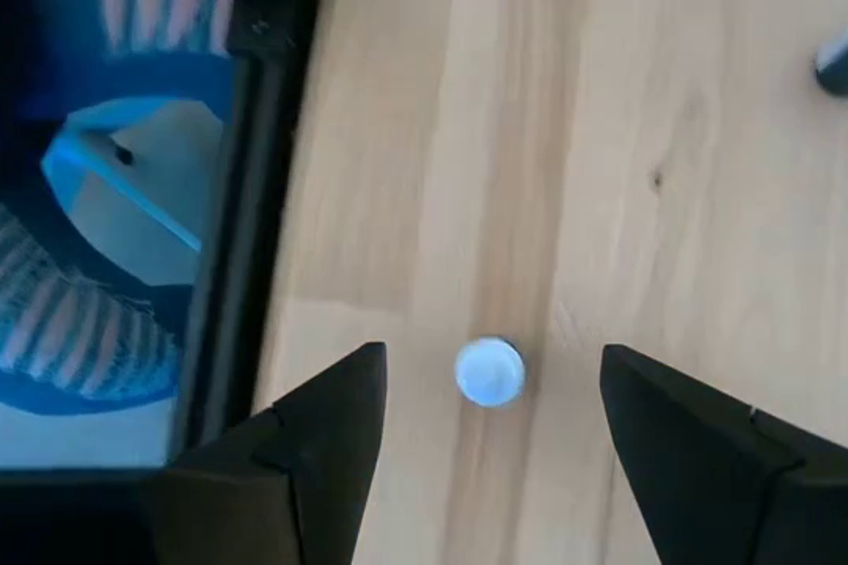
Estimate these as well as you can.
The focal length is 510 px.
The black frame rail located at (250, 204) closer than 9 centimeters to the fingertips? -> no
